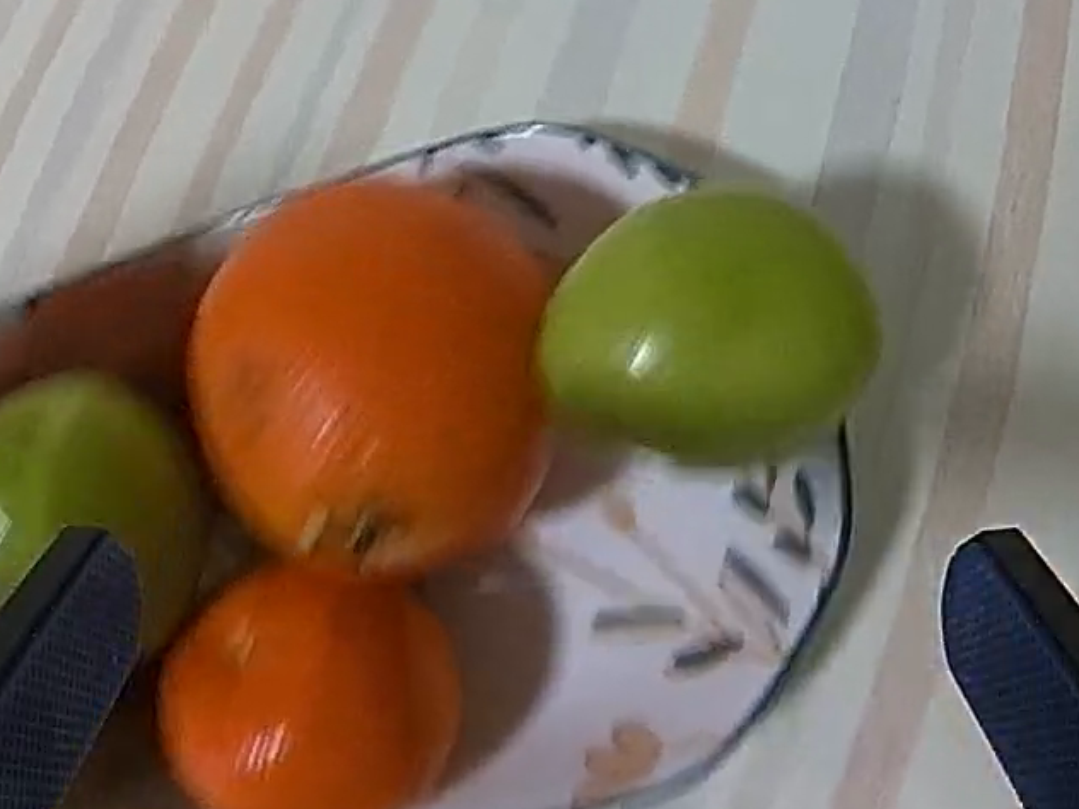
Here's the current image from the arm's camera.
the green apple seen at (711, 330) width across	0.056 m
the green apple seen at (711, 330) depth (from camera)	0.170 m
